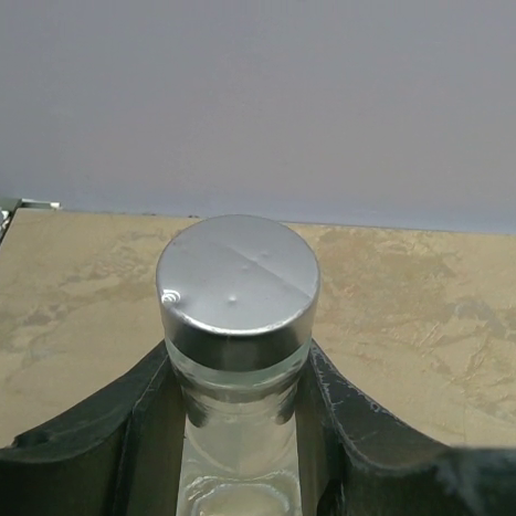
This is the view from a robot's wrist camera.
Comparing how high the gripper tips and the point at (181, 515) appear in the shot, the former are higher.
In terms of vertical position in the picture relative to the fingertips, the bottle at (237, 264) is further up.
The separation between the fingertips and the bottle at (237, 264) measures 5.5 cm.
